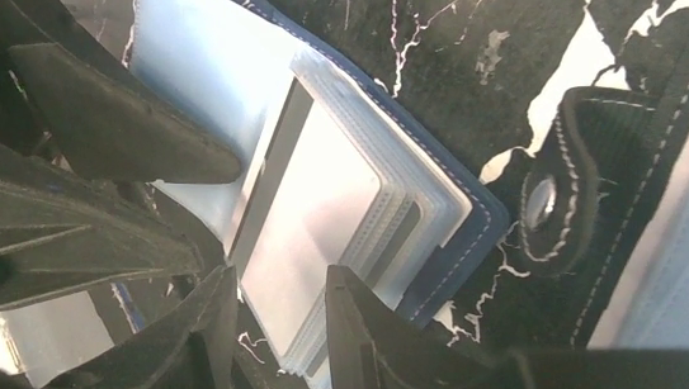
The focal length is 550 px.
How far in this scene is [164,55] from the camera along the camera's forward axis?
0.19 meters

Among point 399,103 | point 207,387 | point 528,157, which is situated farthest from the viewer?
point 399,103

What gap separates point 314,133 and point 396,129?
24mm

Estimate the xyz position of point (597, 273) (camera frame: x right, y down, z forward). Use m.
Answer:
(0.057, 0.018, 0.130)

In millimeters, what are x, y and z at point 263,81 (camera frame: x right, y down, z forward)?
(-26, -36, 175)

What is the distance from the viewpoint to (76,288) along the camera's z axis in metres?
0.17

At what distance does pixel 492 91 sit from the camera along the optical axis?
0.14 metres

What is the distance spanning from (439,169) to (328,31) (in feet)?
0.20

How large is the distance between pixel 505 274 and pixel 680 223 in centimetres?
4.5

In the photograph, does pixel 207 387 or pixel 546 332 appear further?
pixel 546 332

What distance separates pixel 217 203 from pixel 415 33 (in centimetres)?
10.4

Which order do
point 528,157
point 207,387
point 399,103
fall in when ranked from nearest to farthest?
point 207,387, point 528,157, point 399,103

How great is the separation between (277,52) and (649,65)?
0.10 m

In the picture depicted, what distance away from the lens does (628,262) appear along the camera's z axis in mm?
121

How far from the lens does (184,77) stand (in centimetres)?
19.3

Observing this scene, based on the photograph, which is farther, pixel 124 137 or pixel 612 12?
pixel 124 137

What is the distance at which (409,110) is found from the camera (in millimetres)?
158

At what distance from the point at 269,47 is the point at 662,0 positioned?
0.10m

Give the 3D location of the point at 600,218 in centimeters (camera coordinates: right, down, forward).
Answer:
(5.6, 0.5, 12.7)

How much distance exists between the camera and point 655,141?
0.12 metres

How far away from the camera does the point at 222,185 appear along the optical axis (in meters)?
0.21

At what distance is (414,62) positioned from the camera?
0.15 metres

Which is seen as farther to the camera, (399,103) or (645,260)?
(399,103)
